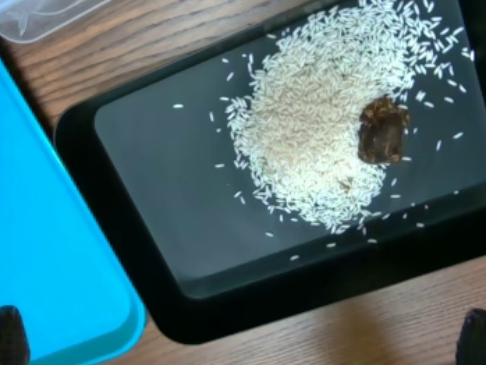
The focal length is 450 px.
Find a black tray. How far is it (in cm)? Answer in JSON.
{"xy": [226, 279], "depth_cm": 35.0}
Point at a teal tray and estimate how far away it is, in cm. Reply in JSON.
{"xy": [10, 247], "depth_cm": 34.7}
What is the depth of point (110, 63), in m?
0.299
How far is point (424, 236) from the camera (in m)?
0.324
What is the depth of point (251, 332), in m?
0.366
